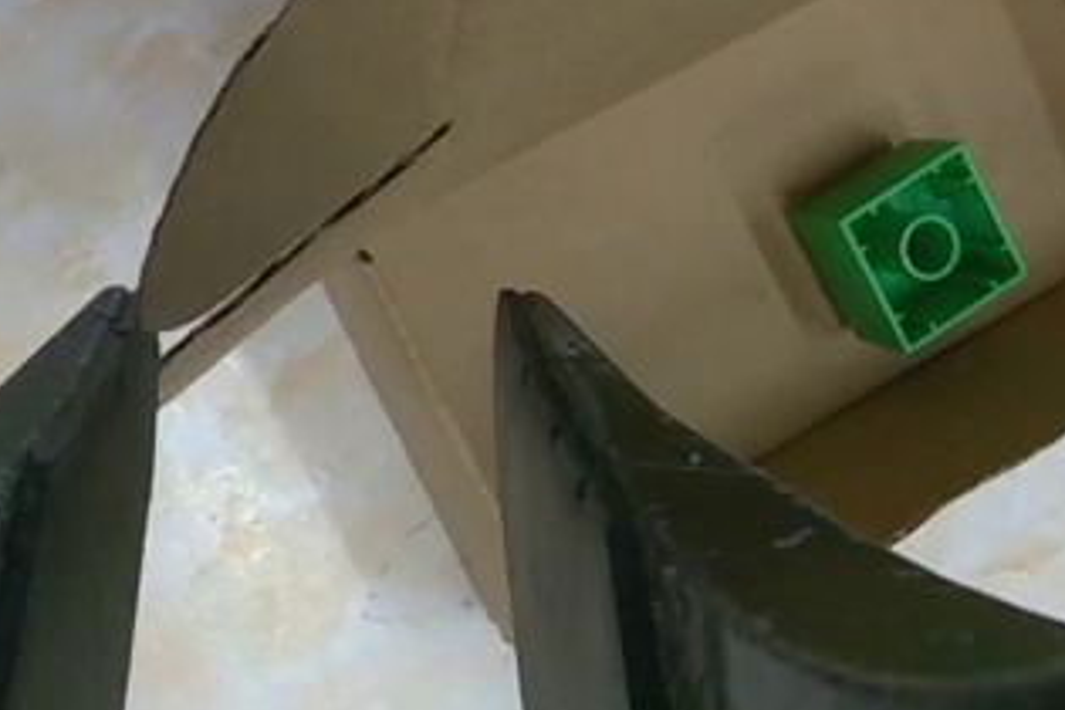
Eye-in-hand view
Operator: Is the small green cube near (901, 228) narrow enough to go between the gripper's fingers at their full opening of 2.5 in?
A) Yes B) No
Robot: A
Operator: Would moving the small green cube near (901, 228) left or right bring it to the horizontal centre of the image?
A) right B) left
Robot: B
